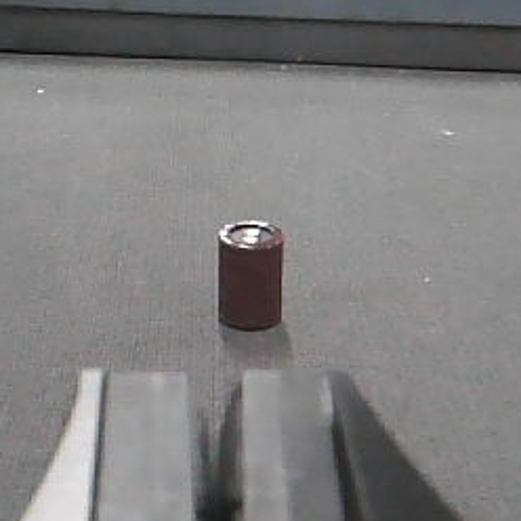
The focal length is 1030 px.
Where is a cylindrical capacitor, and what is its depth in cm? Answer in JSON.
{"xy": [255, 278], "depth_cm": 45.7}
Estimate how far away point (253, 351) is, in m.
0.454
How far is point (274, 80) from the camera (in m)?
0.845
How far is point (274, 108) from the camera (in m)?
0.776
